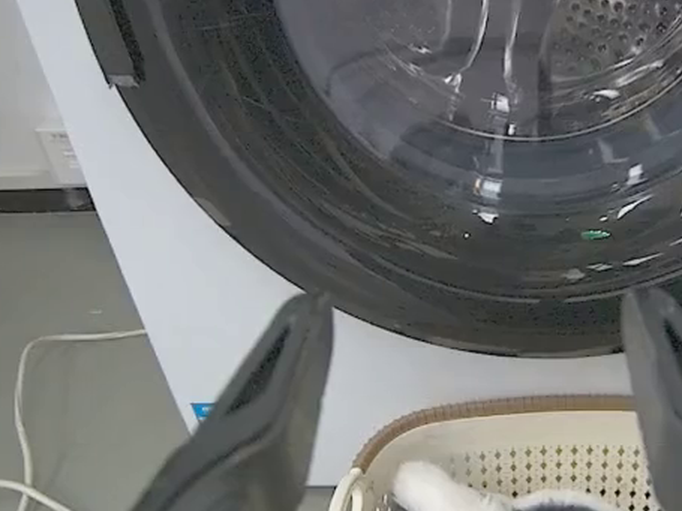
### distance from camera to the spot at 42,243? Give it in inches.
47.6

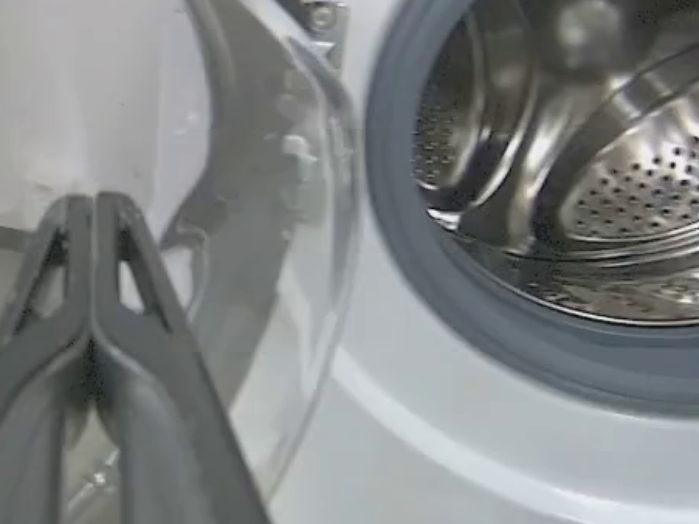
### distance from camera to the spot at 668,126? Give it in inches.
30.5

